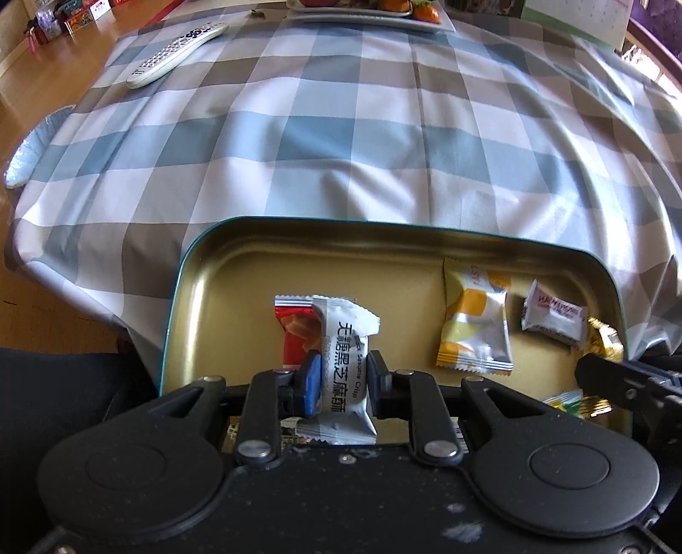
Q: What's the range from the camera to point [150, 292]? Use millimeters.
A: approx. 225 mm
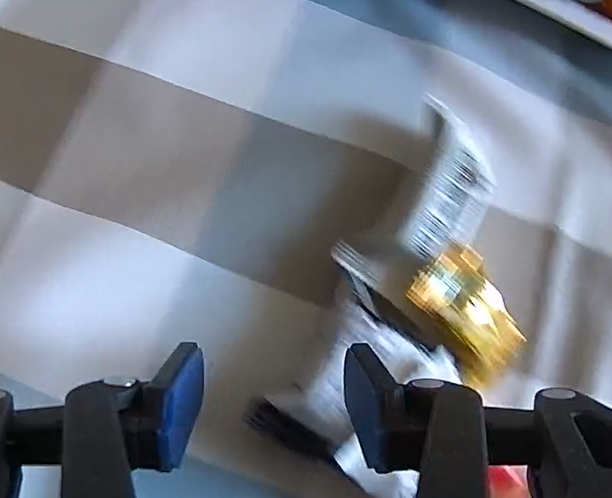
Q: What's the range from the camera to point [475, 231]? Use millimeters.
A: approx. 232 mm
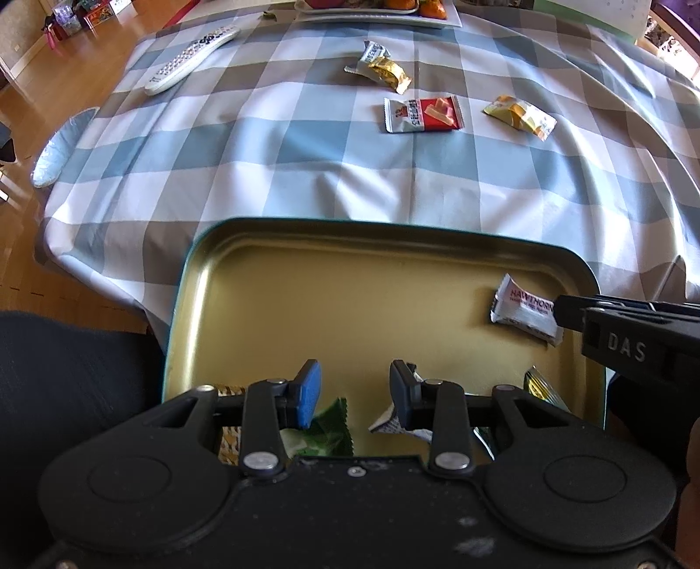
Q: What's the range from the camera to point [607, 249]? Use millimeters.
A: approx. 253 mm
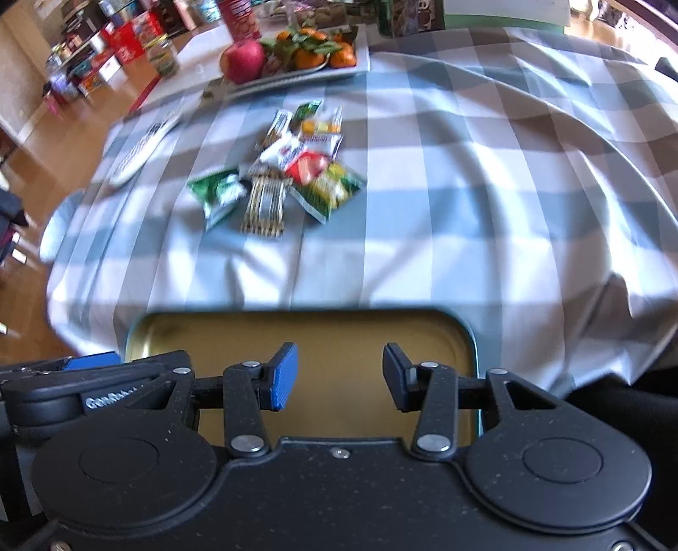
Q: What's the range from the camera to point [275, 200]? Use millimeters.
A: approx. 323 mm
